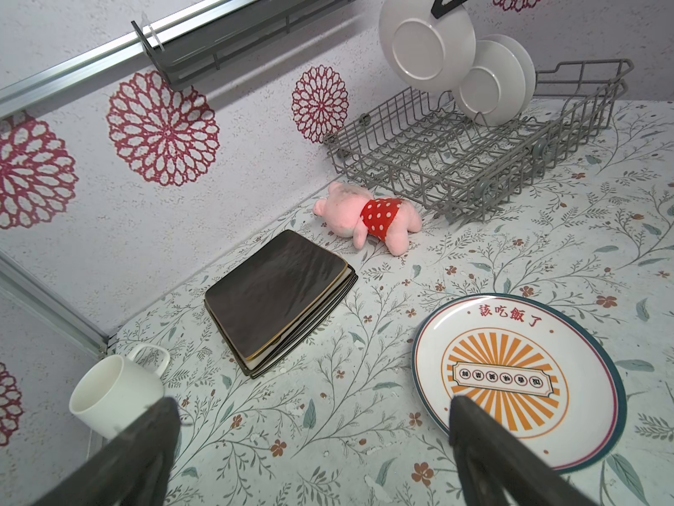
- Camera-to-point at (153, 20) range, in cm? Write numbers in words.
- forty-eight centimetres
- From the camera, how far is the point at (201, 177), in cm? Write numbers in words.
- sixty-three centimetres
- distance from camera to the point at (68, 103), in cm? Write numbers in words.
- forty-seven centimetres
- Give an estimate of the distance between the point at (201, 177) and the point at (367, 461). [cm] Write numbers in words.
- sixty-one centimetres
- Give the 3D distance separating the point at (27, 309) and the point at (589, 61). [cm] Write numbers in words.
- one hundred twenty-five centimetres
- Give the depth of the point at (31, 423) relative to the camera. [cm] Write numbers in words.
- forty centimetres
